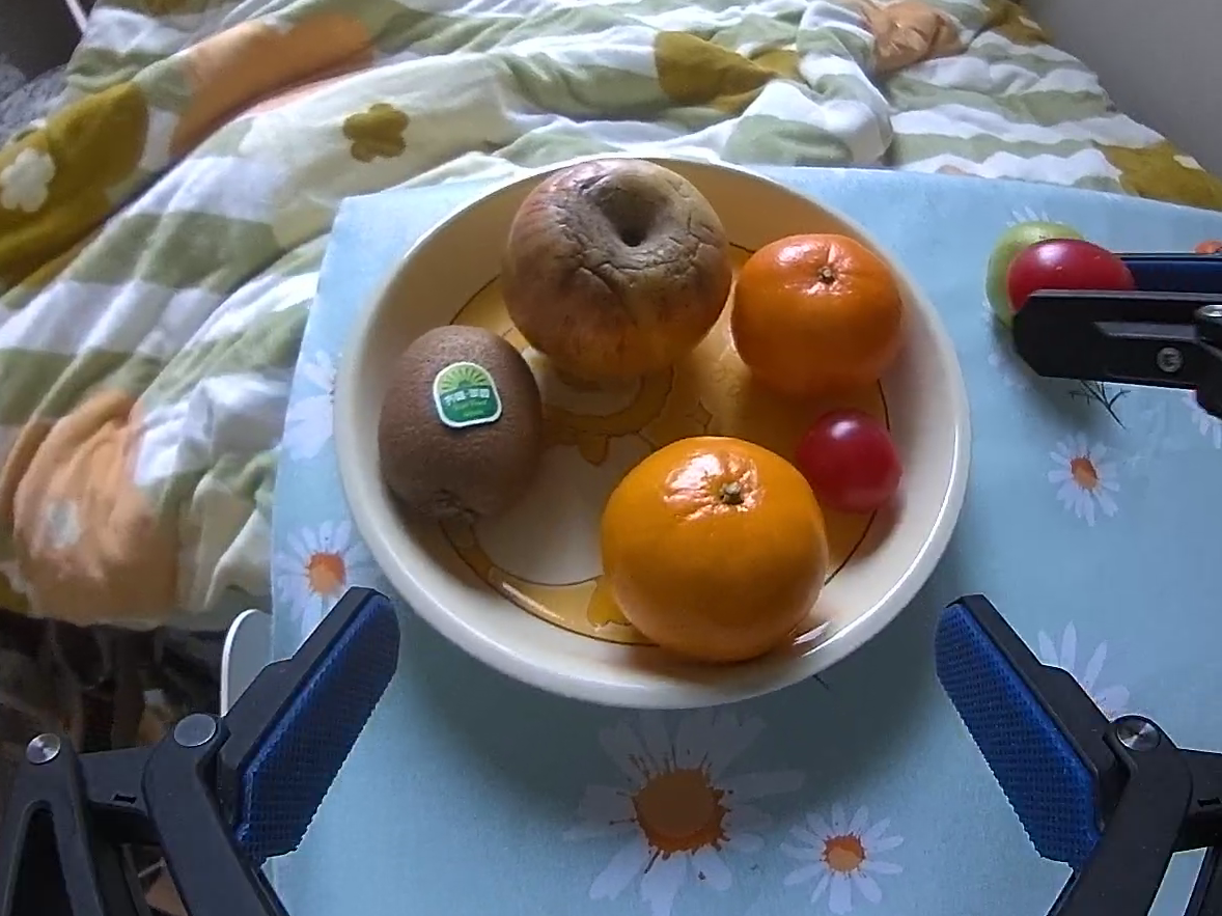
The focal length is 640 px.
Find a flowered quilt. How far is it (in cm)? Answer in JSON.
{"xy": [221, 149], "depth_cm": 47.8}
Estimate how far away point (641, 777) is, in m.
0.160
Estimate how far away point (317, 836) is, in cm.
13.7
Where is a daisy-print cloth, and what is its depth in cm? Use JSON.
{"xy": [752, 913], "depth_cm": 14.0}
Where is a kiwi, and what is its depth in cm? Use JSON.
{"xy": [457, 436], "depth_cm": 16.5}
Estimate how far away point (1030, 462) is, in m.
0.223
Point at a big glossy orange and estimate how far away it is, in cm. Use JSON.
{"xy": [712, 533], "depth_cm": 14.1}
